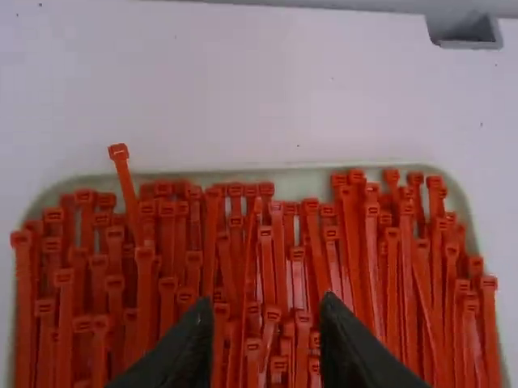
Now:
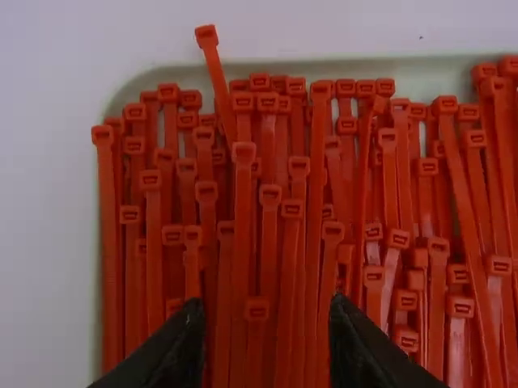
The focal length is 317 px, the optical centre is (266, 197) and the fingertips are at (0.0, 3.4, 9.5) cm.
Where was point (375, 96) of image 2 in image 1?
[257, 199]
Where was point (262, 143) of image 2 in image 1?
[163, 242]
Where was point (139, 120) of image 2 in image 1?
[58, 221]
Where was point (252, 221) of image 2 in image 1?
[152, 308]
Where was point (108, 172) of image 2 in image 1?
[25, 272]
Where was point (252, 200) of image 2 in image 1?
[152, 291]
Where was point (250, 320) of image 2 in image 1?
out of view
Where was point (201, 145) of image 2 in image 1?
[112, 242]
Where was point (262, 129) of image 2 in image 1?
[163, 231]
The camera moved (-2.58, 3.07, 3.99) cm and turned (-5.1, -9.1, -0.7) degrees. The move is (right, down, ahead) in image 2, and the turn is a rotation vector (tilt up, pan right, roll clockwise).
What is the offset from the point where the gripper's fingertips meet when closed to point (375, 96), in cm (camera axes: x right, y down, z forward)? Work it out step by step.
In image 1: (257, 199)
Lens distortion: small
Corrected for the turn = (257, 199) rotated by (5.1, 9.1, 0.7) degrees = (308, 171)
Parallax in y = 171 - 96 = 75 px
Pixels from centre = 171 - 197 = -26 px
Depth = (focal length * move down - pixels from centre * move ahead) / parallax = (317 * 3.07 - (-26) * 3.99) / 75 = (973.19 - (-103.74)) / 75 = 1076.93 / 75 = 14.4 cm
Right of the camera = (x - centre x) * depth / focal length = (375 - 266) * 14.4 / 317 = 5.0 cm
Down from the camera = (y - centre y) * depth / focal length = (96 - 197) * 14.4 / 317 = -4.6 cm
Offset = (right, down, depth) - fingertips = (5.0, -4.6, 14.4) - (0.0, 3.4, 9.5) = (5.0, -8.0, 4.9) cm
Between the fingers? no
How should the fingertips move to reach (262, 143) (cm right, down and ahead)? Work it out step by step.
In image 1: (163, 242)
Lens distortion: small
Corrected for the turn = (163, 242) rotated by (5.1, 9.1, 0.7) degrees = (217, 211)
Parallax in y = 211 - 143 = 68 px
Pixels from centre = 211 - 197 = 14 px
Depth = (focal length * move down - pixels from centre * move ahead) / parallax = (317 * 3.07 - 14 * 3.99) / 68 = (973.19 - 55.86) / 68 = 917.33 / 68 = 13.5 cm
Right of the camera = (x - centre x) * depth / focal length = (262 - 266) * 13.5 / 317 = -0.2 cm
Down from the camera = (y - centre y) * depth / focal length = (143 - 197) * 13.5 / 317 = -2.3 cm
Offset = (right, down, depth) - fingertips = (-0.2, -2.3, 13.5) - (0.0, 3.4, 9.5) = (-0.2, -5.7, 4.0) cm
Between the fingers? no
